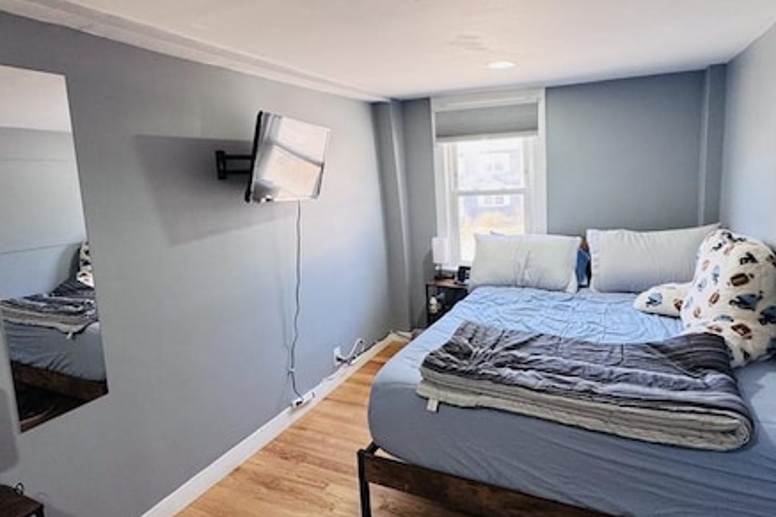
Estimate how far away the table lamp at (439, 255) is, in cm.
390.8
